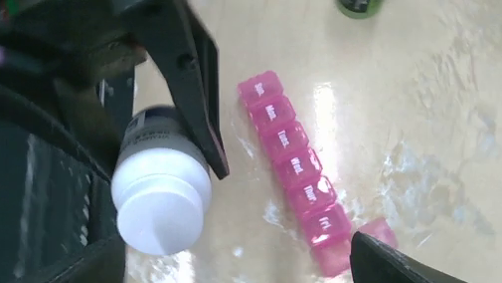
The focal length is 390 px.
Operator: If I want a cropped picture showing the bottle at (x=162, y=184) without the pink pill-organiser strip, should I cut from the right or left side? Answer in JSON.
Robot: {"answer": "right"}
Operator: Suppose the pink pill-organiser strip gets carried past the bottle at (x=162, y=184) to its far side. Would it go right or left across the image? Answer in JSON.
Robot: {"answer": "left"}
